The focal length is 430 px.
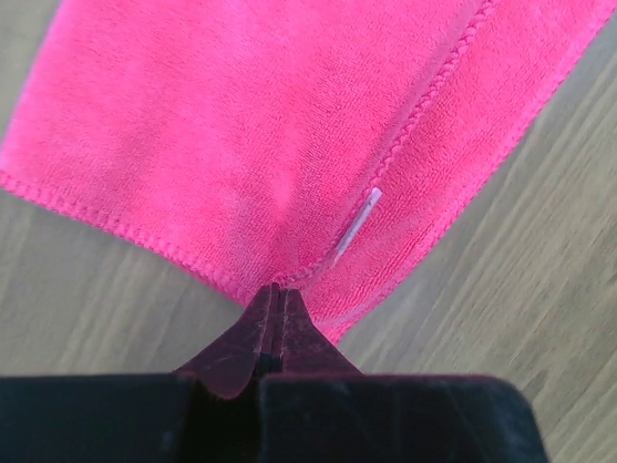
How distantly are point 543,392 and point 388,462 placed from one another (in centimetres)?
21.0

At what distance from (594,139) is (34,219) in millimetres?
222

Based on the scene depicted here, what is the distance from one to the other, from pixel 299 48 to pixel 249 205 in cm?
5.9

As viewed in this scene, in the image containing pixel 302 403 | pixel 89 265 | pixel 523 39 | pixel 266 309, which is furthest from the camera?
pixel 89 265

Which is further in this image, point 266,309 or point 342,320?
point 342,320

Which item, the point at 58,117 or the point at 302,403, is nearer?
the point at 302,403

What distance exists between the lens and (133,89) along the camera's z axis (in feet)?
0.509

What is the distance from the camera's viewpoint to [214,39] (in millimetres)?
152

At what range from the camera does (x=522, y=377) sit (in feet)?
0.652

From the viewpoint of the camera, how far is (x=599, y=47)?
160 mm

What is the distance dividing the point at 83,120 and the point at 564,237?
7.64 inches

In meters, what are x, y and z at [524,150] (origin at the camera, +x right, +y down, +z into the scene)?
(0.083, -0.031, 0.169)

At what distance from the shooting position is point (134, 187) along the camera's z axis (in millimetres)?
163

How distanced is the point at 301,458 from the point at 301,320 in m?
0.080

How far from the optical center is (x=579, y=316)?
191mm

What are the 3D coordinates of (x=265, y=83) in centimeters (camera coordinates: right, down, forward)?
(-1.6, -5.3, 15.6)

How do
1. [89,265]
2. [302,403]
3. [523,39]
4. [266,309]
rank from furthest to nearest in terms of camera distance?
1. [89,265]
2. [523,39]
3. [266,309]
4. [302,403]

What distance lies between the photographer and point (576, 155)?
171mm

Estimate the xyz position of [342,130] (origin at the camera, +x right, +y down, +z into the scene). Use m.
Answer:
(0.012, -0.037, 0.160)

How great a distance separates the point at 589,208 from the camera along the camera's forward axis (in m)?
0.177

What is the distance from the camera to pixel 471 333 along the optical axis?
19.1cm

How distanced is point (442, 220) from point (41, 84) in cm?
15.5

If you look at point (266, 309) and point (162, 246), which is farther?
point (162, 246)
